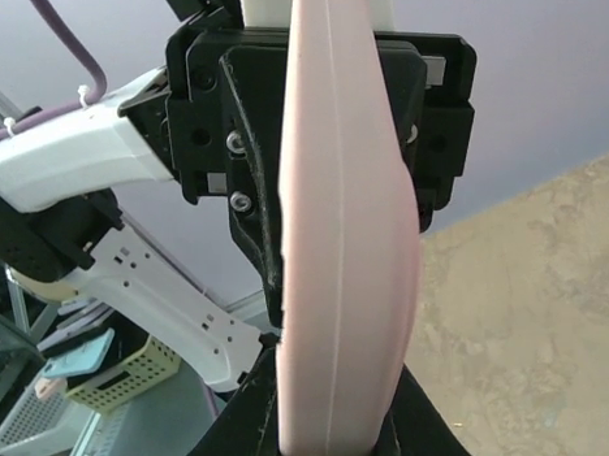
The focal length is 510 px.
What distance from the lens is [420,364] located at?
59.1 cm

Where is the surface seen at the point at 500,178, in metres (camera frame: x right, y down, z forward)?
(0.289, -0.073, 0.735)

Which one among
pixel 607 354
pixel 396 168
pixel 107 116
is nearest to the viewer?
pixel 396 168

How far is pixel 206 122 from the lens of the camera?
0.550 ft

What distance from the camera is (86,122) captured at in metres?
0.326

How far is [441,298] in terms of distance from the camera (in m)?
0.642

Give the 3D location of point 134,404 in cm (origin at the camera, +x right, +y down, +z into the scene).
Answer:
(-29.6, 30.8, 91.8)

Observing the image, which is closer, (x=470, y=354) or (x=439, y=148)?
(x=439, y=148)

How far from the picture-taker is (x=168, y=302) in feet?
1.609

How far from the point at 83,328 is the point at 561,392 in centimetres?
72.3

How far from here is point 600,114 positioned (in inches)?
25.79

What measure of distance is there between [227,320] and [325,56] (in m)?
0.483

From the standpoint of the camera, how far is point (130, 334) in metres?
0.886

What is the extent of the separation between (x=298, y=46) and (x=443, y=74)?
11.3 cm

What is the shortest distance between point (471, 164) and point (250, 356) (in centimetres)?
42.1

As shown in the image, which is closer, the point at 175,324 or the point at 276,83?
the point at 276,83

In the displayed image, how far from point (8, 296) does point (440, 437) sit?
389.2 cm

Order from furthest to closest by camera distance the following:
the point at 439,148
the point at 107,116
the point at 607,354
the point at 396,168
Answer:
the point at 607,354
the point at 107,116
the point at 439,148
the point at 396,168

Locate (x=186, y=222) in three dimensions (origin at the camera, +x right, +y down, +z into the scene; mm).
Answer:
(-195, -10, 861)

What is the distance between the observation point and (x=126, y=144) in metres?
0.315

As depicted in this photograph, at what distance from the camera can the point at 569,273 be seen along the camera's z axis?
0.545m

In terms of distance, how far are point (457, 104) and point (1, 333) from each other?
373.9cm

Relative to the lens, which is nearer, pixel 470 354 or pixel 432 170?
pixel 432 170
